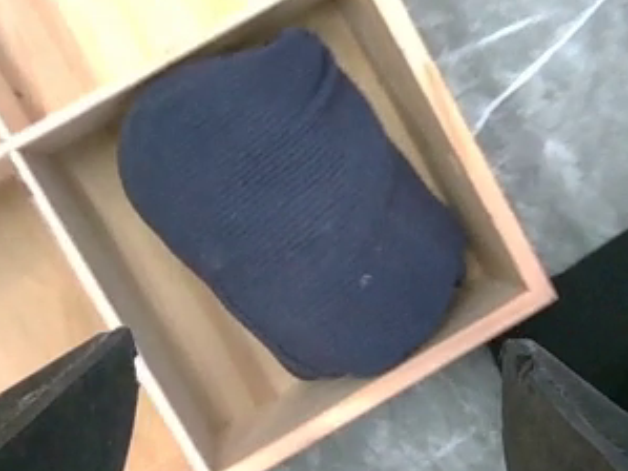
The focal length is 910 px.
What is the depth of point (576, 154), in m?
0.317
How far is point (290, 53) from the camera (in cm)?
25.0
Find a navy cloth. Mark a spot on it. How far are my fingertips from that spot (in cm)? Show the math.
Where the fingertips would meet: at (313, 356), depth ~ 14.9 cm
Navy cloth: at (274, 183), depth ~ 24.9 cm
Ahead = object depth - fingertip depth = 24.9 - 14.9 = 10.0 cm
Right of the fingertips ~ -1.4 cm
Down from the fingertips ~ -3.4 cm
Distance = sqrt(ahead**2 + right**2 + down**2) = sqrt(10.0**2 + (-1.4)**2 + (-3.4)**2) = 10.7 cm
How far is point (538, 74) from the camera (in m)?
0.314
